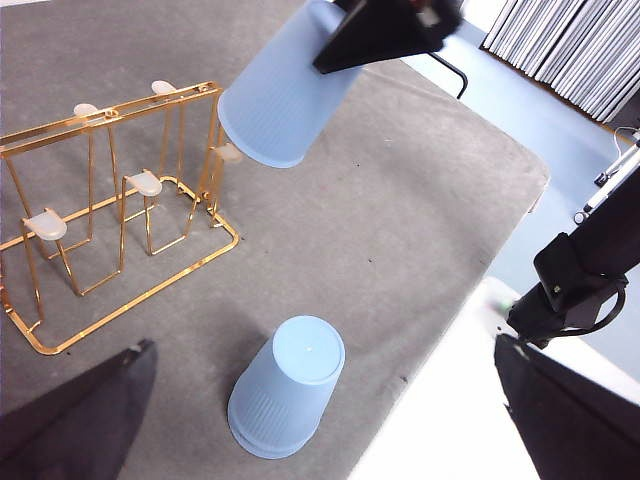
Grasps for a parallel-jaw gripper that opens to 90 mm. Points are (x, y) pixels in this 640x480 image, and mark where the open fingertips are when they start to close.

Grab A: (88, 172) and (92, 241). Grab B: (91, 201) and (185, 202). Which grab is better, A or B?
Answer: B

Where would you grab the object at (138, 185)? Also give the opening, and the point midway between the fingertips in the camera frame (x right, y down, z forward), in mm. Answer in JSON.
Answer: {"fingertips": [[99, 213], [172, 187]], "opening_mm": 68, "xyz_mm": [-164, -35, 394]}

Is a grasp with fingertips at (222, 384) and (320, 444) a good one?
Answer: No

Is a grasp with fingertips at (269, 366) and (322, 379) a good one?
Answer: No

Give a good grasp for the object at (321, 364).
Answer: [[250, 347], [339, 406]]

